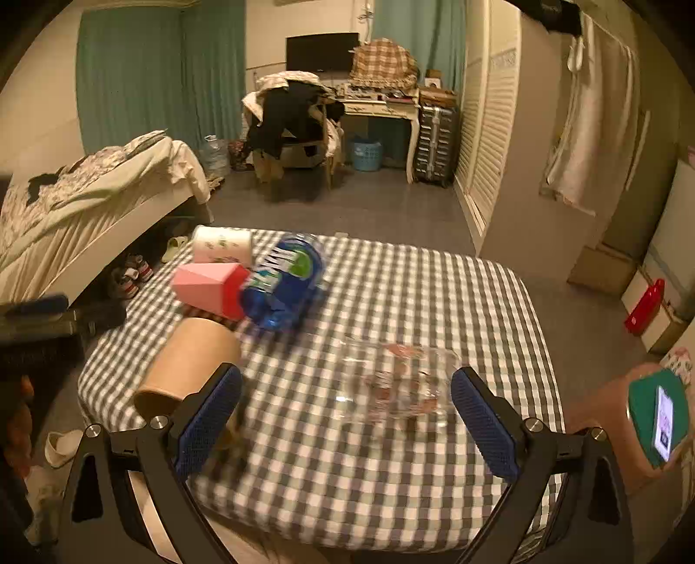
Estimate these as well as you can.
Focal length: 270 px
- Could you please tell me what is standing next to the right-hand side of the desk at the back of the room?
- A dark suitcase is standing next to the desk.
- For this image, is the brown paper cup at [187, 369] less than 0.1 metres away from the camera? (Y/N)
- N
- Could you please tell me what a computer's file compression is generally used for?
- Making files smaller
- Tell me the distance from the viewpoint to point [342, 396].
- ~0.237 metres
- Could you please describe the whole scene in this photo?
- A table with a black-and-white checked cloth stands in a lived-in room, and black gripper jaws reach in from the bottom edge. On the cloth are a tan cylinder, a pink and red box-like object, a white patterned cylinder, a blue bottle and a clear plastic packet. Behind it are furniture, teal curtains and white louvred doors.
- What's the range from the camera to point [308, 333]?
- ~0.291 metres
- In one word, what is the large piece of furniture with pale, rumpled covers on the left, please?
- Bed
